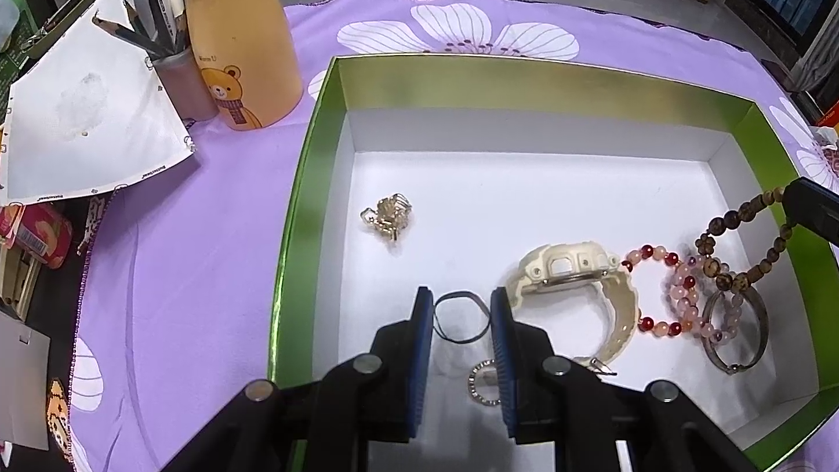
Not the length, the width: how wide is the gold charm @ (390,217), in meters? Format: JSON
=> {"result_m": 0.019}
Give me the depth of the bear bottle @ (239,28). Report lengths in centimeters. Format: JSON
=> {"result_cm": 16.1}
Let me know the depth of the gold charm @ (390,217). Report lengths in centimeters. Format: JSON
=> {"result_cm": 17.5}
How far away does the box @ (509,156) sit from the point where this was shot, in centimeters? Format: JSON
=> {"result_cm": 21.9}
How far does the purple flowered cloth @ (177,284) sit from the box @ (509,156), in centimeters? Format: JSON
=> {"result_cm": 21.9}
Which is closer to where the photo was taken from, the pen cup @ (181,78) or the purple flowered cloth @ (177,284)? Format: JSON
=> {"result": "purple flowered cloth"}
